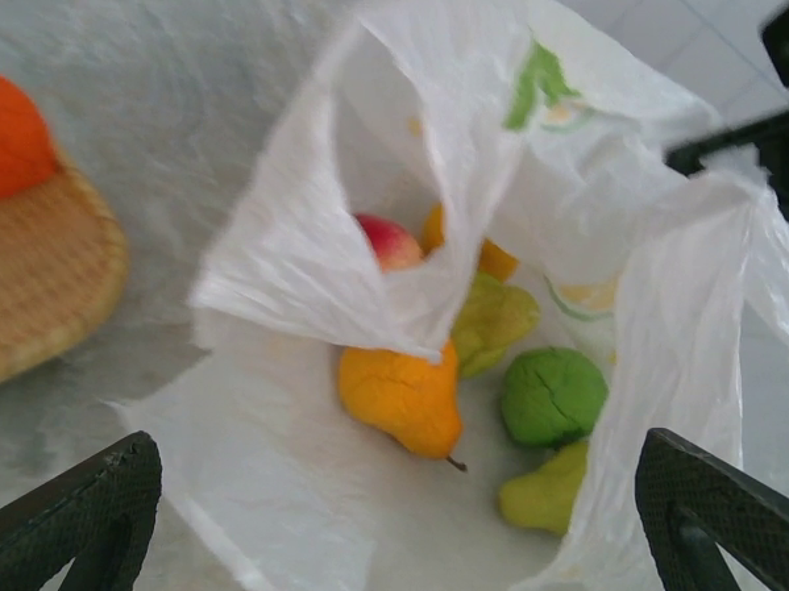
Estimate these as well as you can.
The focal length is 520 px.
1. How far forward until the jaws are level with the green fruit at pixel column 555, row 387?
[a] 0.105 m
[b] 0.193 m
b
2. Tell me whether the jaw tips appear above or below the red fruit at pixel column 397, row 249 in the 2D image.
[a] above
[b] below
b
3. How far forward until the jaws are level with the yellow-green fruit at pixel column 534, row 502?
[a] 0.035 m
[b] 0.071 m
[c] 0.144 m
c
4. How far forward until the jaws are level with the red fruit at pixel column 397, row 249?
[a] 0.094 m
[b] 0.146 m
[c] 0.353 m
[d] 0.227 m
d
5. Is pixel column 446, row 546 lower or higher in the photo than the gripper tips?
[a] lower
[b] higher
a
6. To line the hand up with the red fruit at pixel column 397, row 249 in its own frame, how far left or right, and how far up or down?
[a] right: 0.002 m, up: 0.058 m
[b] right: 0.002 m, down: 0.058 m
b
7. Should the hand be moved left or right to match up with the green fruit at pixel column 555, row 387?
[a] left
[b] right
b
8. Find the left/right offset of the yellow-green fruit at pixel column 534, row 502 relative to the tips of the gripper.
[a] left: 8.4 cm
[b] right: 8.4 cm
b
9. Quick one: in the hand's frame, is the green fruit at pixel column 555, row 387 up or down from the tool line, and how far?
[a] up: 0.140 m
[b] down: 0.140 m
b
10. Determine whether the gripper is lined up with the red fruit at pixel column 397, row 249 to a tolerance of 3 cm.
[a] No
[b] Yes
a
